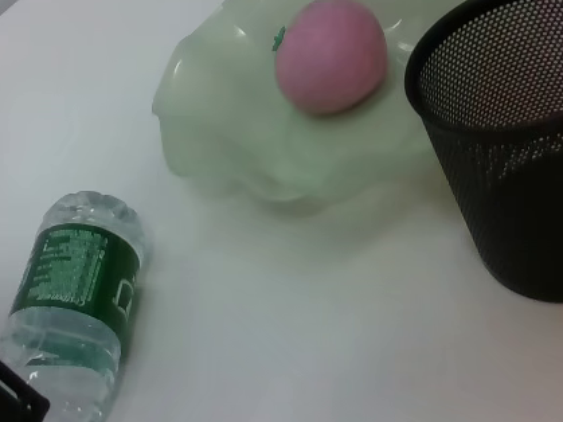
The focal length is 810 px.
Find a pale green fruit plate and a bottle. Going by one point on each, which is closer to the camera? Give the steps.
Pale green fruit plate: at (230, 129), depth: about 48.7 cm
Bottle: at (63, 340), depth: about 39.2 cm
Depths: 39.2 < 48.7
Closer to the camera: bottle
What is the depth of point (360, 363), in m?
0.360
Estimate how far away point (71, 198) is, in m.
0.447
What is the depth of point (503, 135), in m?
0.271
